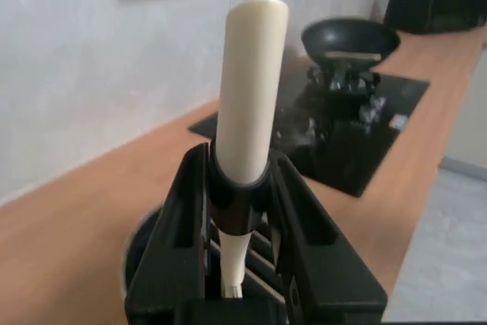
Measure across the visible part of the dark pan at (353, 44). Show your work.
Physical size: about 26.7 cm
Endpoints: (304, 44), (398, 44)
Size in pixels = 398 - 304 = 94 px
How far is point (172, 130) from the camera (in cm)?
73.7
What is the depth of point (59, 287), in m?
0.378
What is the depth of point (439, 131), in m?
0.694
